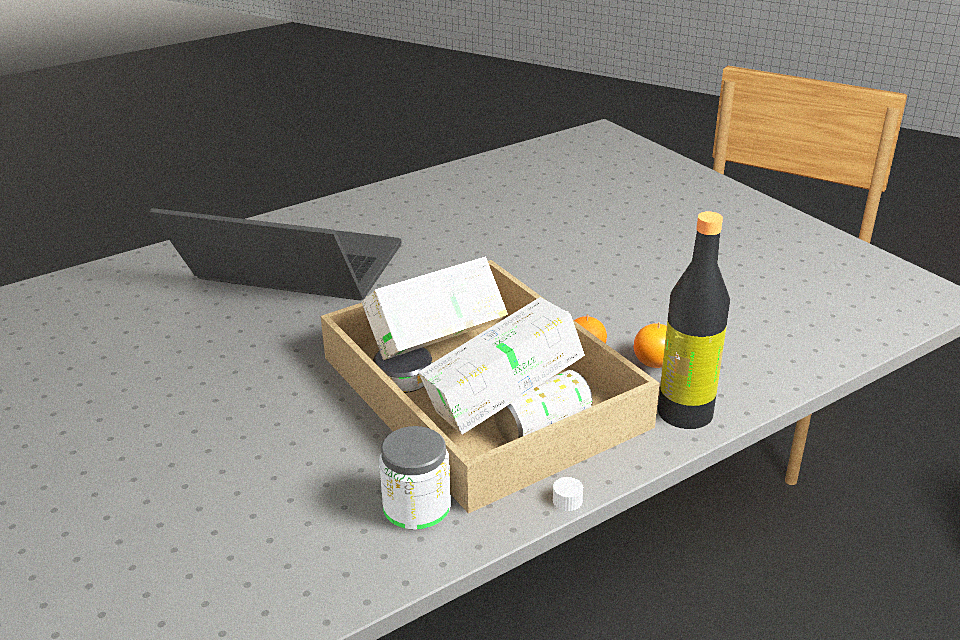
Tell which is farther away: the laptop seen at <278, 253> or the bottle seen at <695, 333>. the laptop
Tell which is farther away: the surface at <111, 244> or the box seen at <433, 307>. the surface at <111, 244>
Tell which is farther away: the can seen at <544, 405> or the surface at <388, 274>. the surface at <388, 274>
Tell which is farther away: the surface at <421, 348> or the surface at <270, 64>. the surface at <270, 64>
How far off is the surface at <676, 393> from whoever took this picture? Give it in meters. 1.34 m
The surface at <641, 405> — depth? Give it in meters. 1.33 m
How much distance separates the camera from the surface at <566, 327>? Give it in meters. 1.31 m
